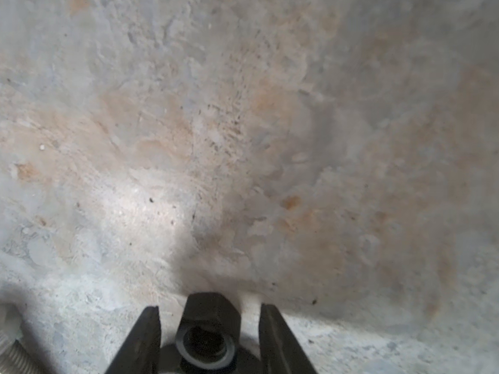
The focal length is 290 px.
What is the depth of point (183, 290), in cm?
10.7
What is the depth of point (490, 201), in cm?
7.9
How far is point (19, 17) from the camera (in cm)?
8.8
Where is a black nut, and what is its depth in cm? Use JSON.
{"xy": [207, 337], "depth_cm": 10.2}
